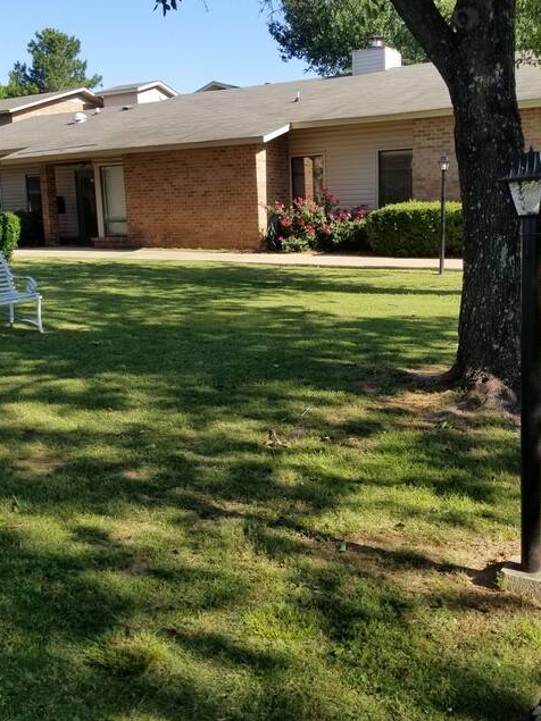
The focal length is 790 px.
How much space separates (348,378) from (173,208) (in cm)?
1561

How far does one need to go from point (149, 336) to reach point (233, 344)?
1.04m

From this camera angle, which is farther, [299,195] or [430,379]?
[299,195]

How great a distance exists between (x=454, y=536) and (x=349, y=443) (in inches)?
51.9

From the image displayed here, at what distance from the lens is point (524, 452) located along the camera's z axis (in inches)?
120

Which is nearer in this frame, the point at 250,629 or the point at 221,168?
the point at 250,629

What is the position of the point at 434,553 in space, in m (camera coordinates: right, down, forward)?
(0.72, 0.84, 3.43)

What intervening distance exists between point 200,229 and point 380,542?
1770 centimetres

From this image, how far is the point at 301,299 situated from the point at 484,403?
5940 mm

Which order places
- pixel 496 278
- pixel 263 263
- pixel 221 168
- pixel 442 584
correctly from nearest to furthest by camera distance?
1. pixel 442 584
2. pixel 496 278
3. pixel 263 263
4. pixel 221 168

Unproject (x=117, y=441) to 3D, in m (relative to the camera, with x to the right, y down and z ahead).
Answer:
(-0.94, 0.50, 4.93)

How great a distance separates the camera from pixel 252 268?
617 inches

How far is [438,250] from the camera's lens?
1669 centimetres

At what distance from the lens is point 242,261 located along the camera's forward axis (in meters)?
17.0

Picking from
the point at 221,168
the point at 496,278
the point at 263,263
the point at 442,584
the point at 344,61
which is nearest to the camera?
the point at 442,584

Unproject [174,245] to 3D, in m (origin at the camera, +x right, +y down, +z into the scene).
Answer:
(-2.57, -3.09, 21.23)

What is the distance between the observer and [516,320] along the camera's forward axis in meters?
5.27

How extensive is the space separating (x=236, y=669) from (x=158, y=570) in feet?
2.52

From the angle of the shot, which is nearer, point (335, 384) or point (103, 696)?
point (103, 696)

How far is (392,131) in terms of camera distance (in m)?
18.7

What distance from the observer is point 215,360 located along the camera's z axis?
23.2 feet

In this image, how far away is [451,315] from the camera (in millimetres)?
9259

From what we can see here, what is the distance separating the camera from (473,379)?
541 centimetres
